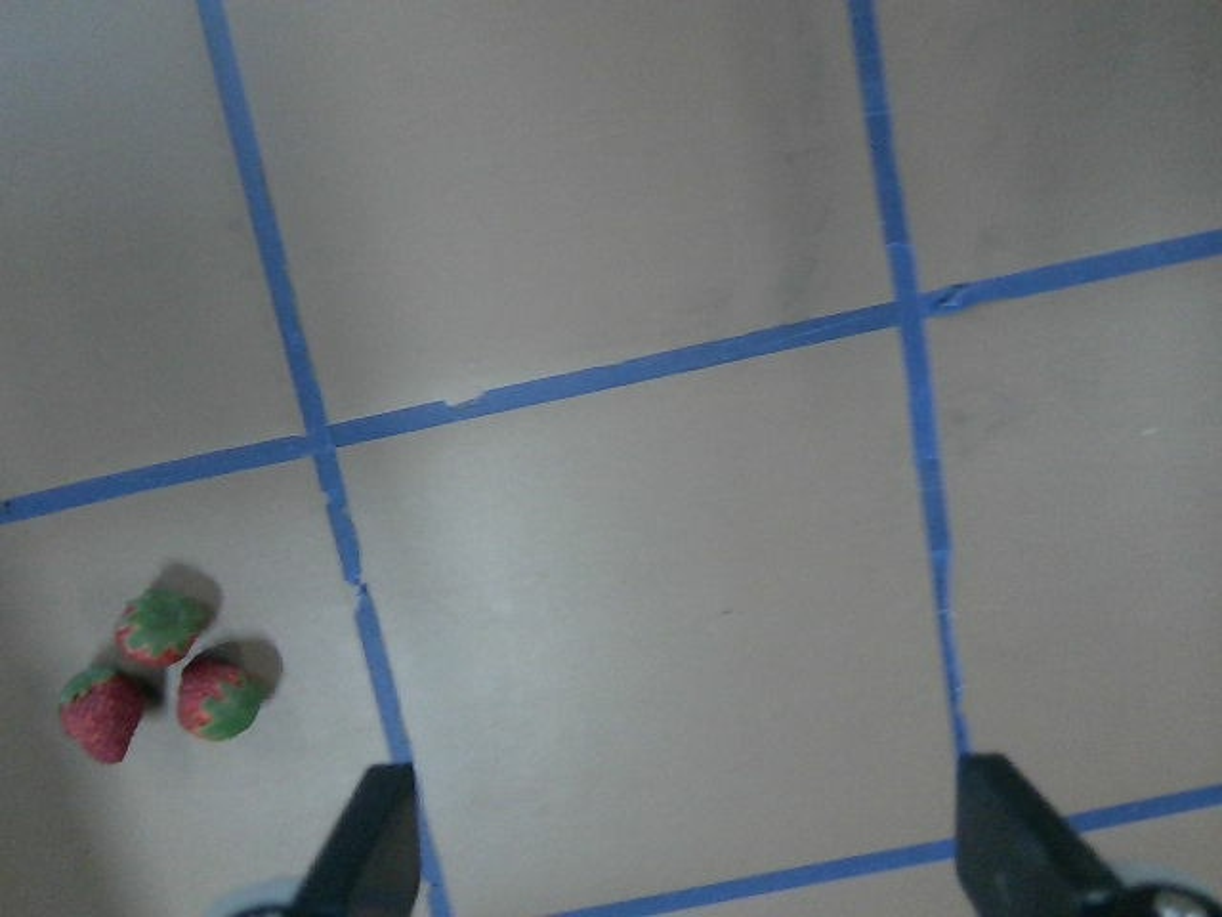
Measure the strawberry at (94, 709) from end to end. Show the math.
Actual size ≈ 3.1 cm
Opposite edges: (62, 696), (136, 727)
Size in pixels = √((136 − 62)² + (727 − 696)²) = 80 px
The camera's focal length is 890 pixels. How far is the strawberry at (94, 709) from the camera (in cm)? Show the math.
Distance from the camera = focal length × actual size ÷ size in pixels = 890 × 3.1 ÷ 80 = 34.5 cm
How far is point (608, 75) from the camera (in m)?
0.341
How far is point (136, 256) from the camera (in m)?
0.354
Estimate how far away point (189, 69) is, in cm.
34.1
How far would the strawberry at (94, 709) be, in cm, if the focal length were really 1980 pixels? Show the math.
Distance from the camera = focal length × actual size ÷ size in pixels = 1980 × 3.1 ÷ 80 = 76.7 cm
